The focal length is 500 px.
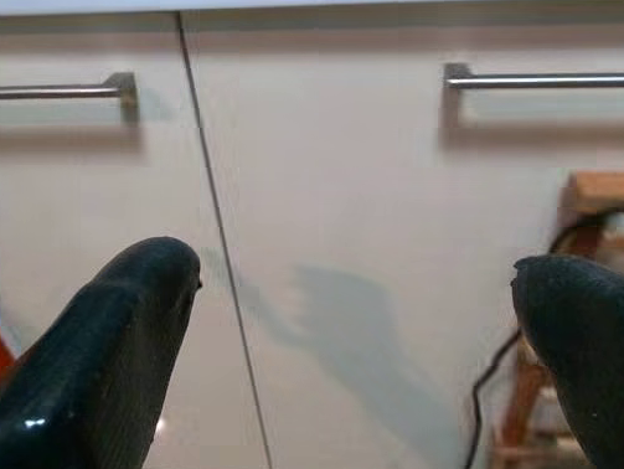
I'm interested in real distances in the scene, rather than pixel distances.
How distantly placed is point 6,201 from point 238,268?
225 mm

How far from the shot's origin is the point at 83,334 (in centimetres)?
6.5

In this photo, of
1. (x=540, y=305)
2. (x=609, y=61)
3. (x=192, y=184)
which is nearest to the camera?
(x=540, y=305)

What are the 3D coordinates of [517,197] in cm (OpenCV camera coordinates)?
(15.3, -2.7, 36.9)

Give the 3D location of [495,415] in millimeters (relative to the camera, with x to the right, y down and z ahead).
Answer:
(199, 196, 546)

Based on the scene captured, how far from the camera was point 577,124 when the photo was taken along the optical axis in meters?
0.33

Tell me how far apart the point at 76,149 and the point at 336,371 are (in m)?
0.34

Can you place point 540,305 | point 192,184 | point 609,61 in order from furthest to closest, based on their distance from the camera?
point 192,184, point 609,61, point 540,305

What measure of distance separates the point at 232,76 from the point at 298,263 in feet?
0.58

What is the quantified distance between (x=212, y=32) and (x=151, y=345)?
0.978ft

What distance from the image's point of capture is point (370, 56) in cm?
32.4

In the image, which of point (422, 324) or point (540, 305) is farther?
point (422, 324)

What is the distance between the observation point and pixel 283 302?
19.36 inches

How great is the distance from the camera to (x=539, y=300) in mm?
94

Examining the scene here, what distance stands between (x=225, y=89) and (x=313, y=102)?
2.53 inches

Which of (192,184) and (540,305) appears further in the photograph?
(192,184)

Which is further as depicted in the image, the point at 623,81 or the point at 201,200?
the point at 201,200

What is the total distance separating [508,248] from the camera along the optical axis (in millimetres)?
400

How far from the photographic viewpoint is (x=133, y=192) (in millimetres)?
434

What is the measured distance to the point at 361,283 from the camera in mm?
457

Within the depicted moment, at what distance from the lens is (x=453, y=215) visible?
1.280 ft

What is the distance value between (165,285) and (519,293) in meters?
0.07

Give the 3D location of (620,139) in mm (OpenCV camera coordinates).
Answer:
(206, -63, 329)
